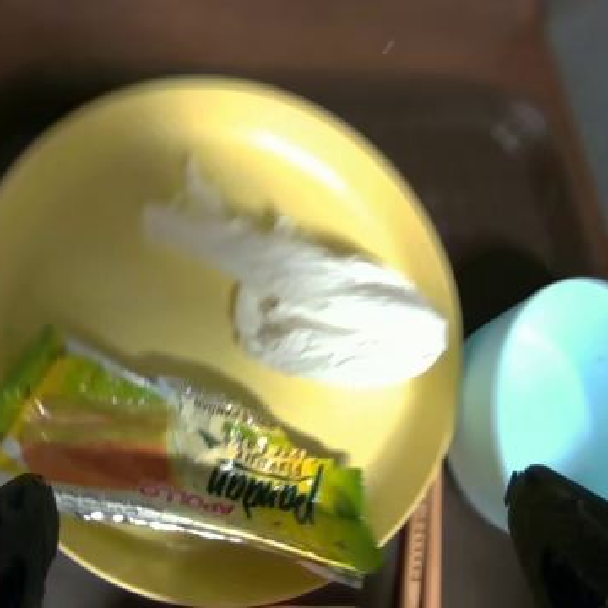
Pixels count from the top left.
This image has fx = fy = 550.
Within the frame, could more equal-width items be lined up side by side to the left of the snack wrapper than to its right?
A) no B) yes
A)
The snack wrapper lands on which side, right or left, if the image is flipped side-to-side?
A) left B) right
B)
